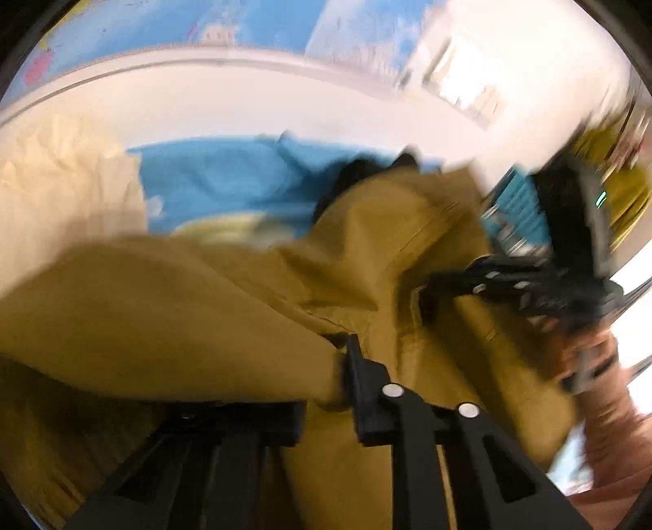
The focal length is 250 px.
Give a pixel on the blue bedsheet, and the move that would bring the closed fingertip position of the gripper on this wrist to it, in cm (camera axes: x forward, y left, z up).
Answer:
(228, 179), offset (12.6, 11.1, 14.8)

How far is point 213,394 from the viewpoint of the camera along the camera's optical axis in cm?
6.1

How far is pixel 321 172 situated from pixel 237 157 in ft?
0.354

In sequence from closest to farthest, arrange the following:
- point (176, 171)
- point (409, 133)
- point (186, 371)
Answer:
point (186, 371)
point (176, 171)
point (409, 133)

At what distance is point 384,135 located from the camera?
1.114 ft

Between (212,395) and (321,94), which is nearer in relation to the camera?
(212,395)

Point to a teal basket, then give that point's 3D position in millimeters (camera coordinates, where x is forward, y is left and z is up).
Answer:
[518, 212], at (613, -614, 212)

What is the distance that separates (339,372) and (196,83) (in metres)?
0.268

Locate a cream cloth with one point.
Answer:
(61, 184)

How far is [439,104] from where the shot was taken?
0.307 m

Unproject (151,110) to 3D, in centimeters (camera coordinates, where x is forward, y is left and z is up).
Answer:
(16.1, 17.3, 16.6)

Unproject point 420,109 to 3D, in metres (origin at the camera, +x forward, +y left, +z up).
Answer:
(0.308, -0.147, 0.263)

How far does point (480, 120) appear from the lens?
14.38 inches

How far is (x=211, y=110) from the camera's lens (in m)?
0.201

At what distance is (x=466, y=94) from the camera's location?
0.291 metres

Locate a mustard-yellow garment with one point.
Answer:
(163,318)

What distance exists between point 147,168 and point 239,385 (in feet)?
0.838

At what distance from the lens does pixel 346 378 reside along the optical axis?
8.9 cm

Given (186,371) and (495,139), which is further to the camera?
(495,139)

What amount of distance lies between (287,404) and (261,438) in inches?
0.63

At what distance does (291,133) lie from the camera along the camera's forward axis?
27.8 cm
